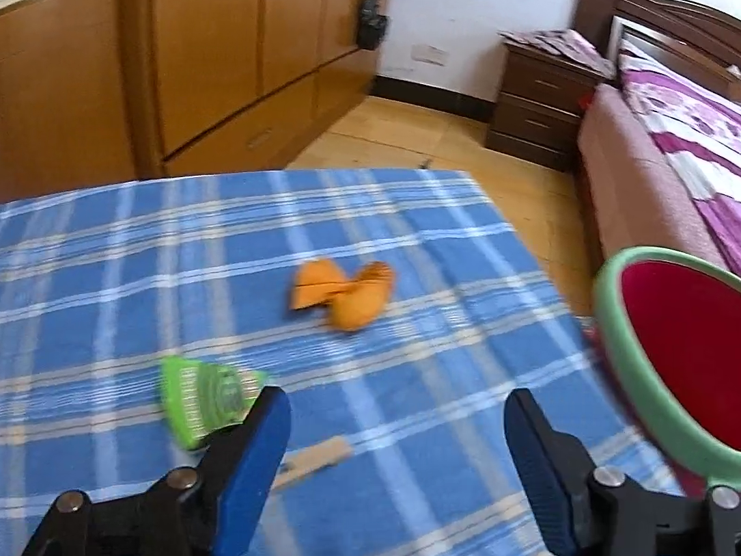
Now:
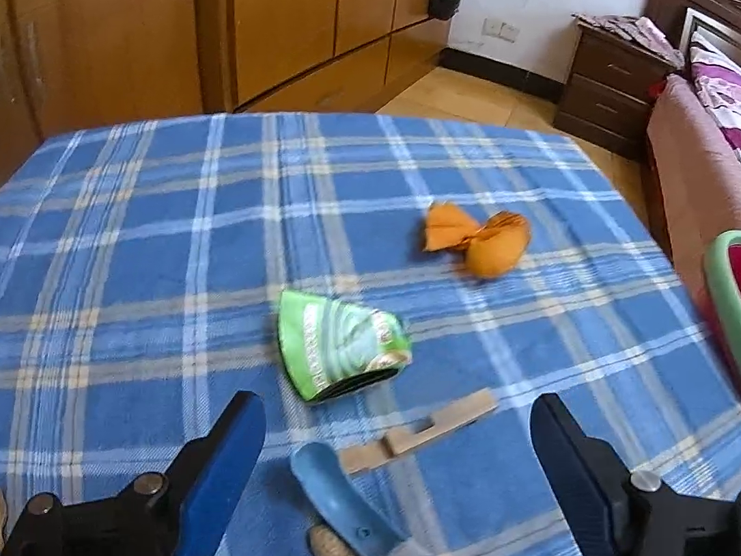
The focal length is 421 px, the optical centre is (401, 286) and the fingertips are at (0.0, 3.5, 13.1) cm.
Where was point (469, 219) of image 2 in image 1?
[339, 274]
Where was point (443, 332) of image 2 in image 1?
[309, 384]
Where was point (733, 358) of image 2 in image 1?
[620, 382]
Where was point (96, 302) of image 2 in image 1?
[28, 370]
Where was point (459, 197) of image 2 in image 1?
[337, 250]
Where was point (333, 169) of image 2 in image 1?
[224, 233]
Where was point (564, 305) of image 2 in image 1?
[432, 348]
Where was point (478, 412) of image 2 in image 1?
[333, 456]
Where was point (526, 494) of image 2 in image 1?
[381, 529]
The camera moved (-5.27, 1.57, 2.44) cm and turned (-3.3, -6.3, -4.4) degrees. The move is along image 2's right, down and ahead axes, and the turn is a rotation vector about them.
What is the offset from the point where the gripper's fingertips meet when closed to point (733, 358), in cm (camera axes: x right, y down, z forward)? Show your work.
In image 1: (620, 382)
Lens distortion: too large to triangulate
Depth ≈ 21.5 cm
Right of the camera ≈ 22.3 cm
Down from the camera ≈ 4.8 cm
Offset = (right, down, depth) − fingertips = (22.3, 4.8, 21.5) − (0.0, 3.5, 13.1) = (22.3, 1.3, 8.4) cm
Between the fingers? no
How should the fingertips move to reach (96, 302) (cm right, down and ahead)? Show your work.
In image 1: (28, 370)
Lens distortion: too large to triangulate
Depth ≈ 19.3 cm
Right of the camera ≈ -17.3 cm
Down from the camera ≈ 0.9 cm
Offset = (right, down, depth) − fingertips = (-17.3, 0.9, 19.3) − (0.0, 3.5, 13.1) = (-17.3, -2.6, 6.2) cm
Between the fingers? no
